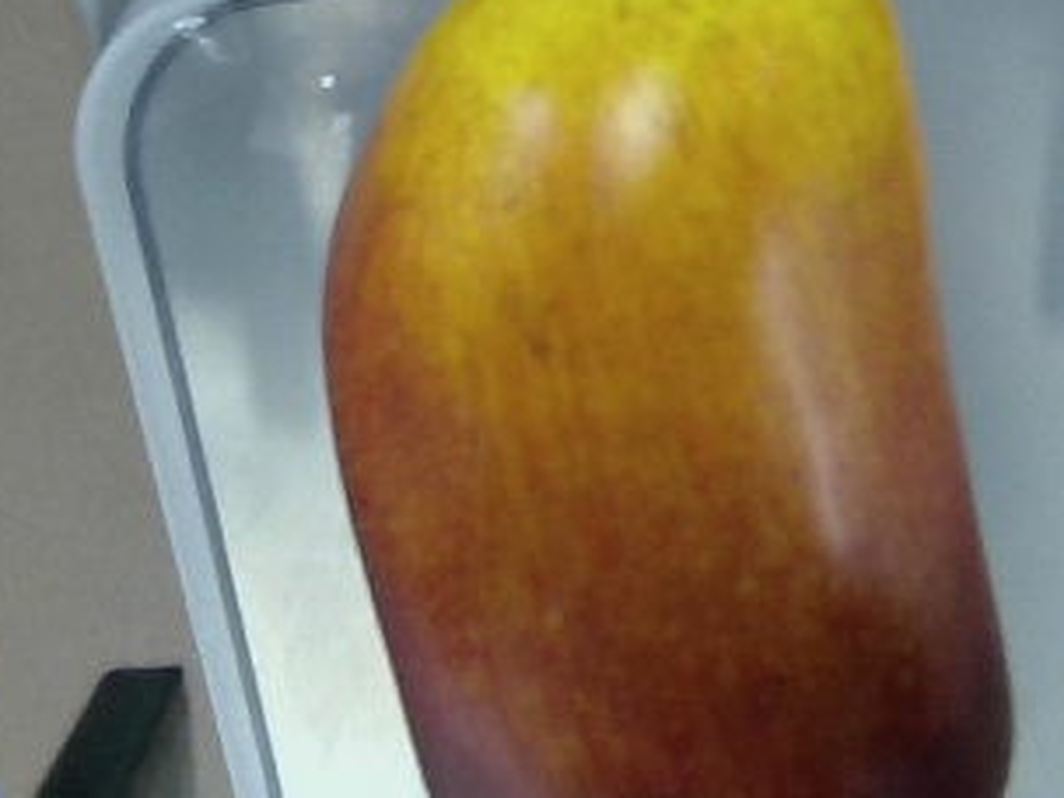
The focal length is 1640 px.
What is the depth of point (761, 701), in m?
0.133
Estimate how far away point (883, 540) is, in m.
0.136
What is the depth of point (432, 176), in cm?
13.9
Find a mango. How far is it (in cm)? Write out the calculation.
Position in the image: (652, 453)
Edges: (351, 512), (952, 415)
Size in pixels = sqrt((952 - 351)^2 + (512 - 415)^2) = 609 px
Real size: about 5.3 cm
Depth = focal length * real size / size in pixels = 1640 * 5.3 / 609 = 14.3 cm
